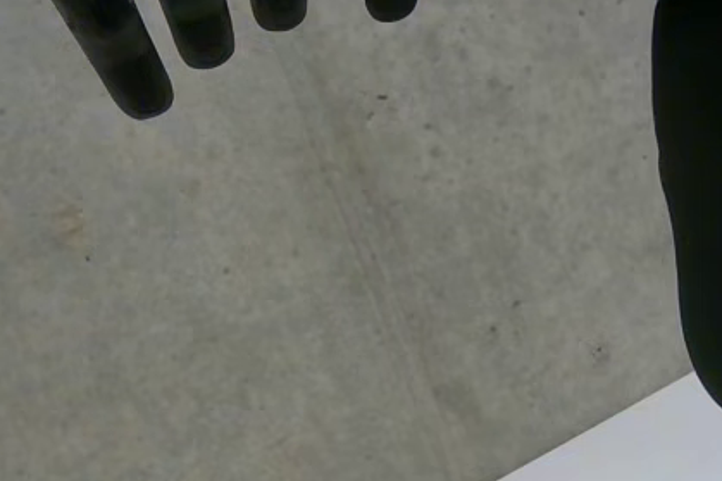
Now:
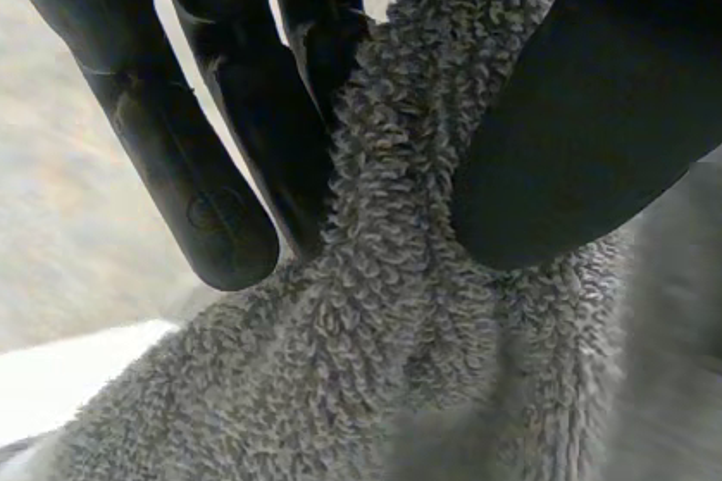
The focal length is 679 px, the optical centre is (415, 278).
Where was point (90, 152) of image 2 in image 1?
[145, 462]
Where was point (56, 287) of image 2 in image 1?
out of view
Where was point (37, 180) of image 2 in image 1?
out of view
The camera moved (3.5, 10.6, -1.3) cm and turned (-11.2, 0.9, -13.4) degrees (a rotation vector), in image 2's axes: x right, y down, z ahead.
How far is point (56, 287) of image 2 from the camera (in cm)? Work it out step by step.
Match in image 1: out of view, so can't triangulate
Depth: about 67.2 cm
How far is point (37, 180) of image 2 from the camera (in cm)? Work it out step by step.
Match in image 1: out of view, so can't triangulate
Depth: about 64.3 cm
